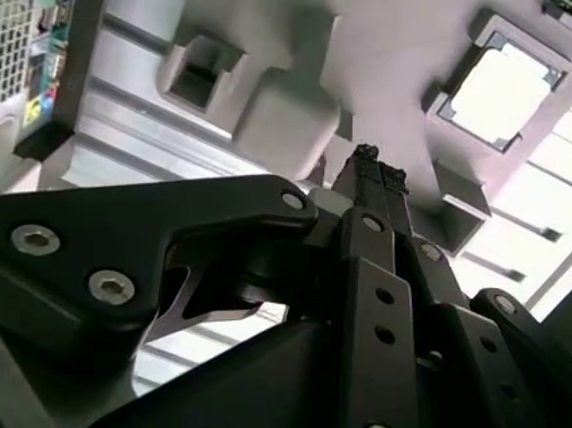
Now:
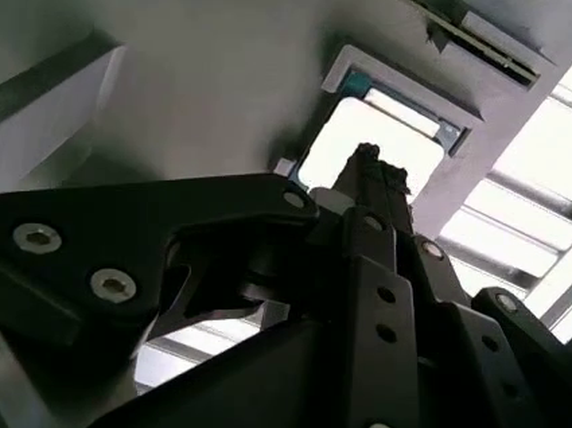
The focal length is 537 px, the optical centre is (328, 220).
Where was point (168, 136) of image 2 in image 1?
[358, 79]
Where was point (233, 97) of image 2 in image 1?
[407, 51]
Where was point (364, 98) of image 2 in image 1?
[501, 50]
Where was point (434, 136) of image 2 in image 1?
[543, 77]
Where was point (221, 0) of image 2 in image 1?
out of view
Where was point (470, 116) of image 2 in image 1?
[568, 63]
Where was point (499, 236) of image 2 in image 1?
out of view
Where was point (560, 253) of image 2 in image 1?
out of view
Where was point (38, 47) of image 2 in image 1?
[281, 16]
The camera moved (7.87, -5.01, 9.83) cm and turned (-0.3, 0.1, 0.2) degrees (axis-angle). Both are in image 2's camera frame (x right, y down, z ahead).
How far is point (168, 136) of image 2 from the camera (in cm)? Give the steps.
Match in image 1: (358, 79)
Lens distortion: small
Corrected for the turn = (358, 79) rotated by (0.3, -0.1, -0.2) degrees = (357, 76)
Disparity in x = 357 - 168 = 189 px
Pixels from centre = 357 - 328 = 29 px
Depth = (focal length · move right - pixels from centre · move ahead) / disparity = (537 · 7.87 - 29 · 9.83) / 189 = (4226.19 - 285.07) / 189 = 3941.12 / 189 = 20.9 cm
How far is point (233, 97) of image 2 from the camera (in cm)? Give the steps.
Match in image 1: (407, 51)
Lens distortion: small
Corrected for the turn = (407, 51) rotated by (0.3, -0.1, -0.2) degrees = (406, 48)
Disparity in x = 406 - 233 = 173 px
Pixels from centre = 406 - 328 = 78 px
Depth = (focal length · move right - pixels from centre · move ahead) / disparity = (537 · 7.87 - 78 · 9.83) / 173 = (4226.19 - 766.74) / 173 = 3459.45 / 173 = 20.0 cm
